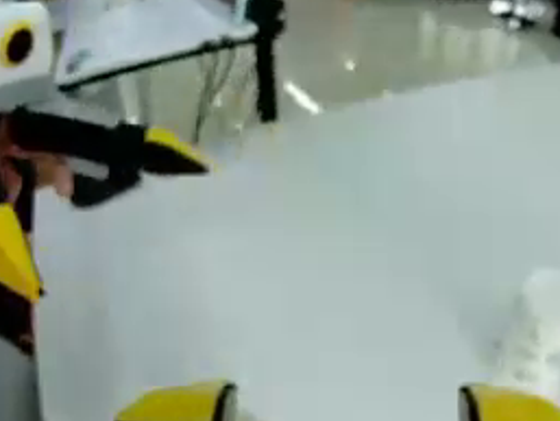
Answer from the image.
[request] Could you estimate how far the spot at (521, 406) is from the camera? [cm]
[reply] 8.9 centimetres
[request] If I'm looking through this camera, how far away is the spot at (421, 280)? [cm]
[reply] 40.3 centimetres
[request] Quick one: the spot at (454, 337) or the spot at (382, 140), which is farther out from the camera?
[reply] the spot at (382, 140)
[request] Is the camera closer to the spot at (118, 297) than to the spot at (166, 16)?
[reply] yes
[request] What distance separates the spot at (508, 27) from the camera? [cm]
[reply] 415.4 centimetres
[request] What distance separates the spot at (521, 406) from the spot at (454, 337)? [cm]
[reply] 27.8 centimetres
